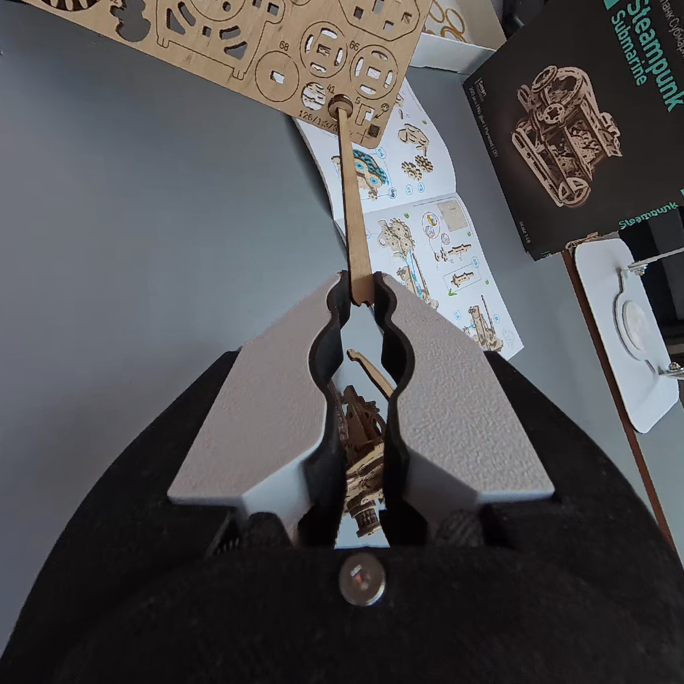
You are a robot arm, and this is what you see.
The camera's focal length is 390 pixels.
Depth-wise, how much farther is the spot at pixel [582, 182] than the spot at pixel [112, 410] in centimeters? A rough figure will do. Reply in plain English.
The spot at pixel [582, 182] is 13 centimetres farther back.
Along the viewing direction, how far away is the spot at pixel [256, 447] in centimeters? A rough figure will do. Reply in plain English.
The spot at pixel [256, 447] sits about 8 centimetres away.
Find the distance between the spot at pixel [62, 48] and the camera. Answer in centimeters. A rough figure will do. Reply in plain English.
It's 19 centimetres away.
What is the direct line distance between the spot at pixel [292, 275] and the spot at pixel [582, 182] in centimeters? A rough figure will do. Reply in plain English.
Just about 27 centimetres.
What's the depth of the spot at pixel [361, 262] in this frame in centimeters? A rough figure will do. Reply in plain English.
Depth: 14 centimetres.
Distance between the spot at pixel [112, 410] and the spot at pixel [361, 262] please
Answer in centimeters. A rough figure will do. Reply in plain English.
I'd say 13 centimetres.
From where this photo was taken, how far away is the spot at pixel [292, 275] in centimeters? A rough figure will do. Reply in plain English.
About 24 centimetres from the camera.
